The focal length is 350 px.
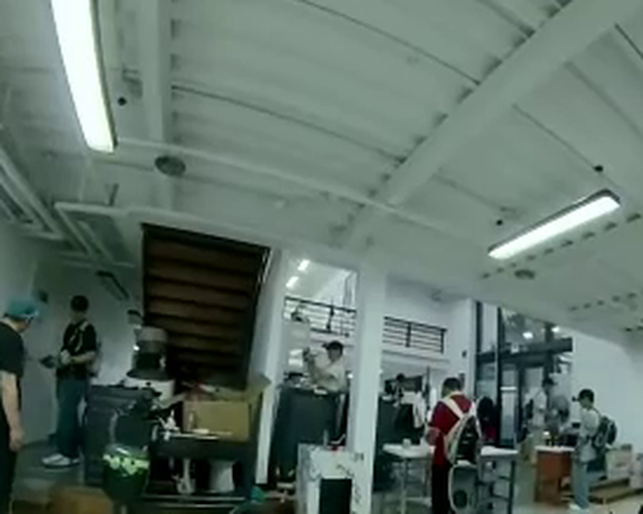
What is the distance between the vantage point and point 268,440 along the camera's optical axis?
292.7 cm

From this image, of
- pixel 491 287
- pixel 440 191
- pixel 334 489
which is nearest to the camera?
pixel 334 489

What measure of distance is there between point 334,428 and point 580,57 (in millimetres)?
3391

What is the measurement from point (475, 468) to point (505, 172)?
7.910 ft

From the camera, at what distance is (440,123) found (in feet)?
7.173

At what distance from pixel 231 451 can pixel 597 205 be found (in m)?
3.064

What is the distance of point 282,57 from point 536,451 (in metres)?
4.991

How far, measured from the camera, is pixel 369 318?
3.449m

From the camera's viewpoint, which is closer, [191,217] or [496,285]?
[191,217]

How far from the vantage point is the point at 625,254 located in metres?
2.895

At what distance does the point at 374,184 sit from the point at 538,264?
6.633ft

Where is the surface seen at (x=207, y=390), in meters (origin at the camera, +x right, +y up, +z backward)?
(-1.169, -1.266, -3.343)

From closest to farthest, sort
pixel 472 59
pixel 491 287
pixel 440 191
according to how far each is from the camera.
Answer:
1. pixel 472 59
2. pixel 440 191
3. pixel 491 287

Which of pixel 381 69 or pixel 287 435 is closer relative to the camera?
pixel 381 69

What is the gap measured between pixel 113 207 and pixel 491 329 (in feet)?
15.790

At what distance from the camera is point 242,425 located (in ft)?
8.787

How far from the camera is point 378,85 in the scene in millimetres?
2034

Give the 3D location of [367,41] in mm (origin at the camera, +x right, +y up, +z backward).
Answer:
(194, 1114, -1788)

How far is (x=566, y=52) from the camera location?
4.386 feet

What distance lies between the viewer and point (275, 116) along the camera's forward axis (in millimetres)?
2385

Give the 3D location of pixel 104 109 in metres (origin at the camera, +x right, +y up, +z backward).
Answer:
(-1.163, 0.839, -1.868)

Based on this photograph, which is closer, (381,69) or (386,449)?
(381,69)

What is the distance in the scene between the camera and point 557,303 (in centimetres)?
431.4
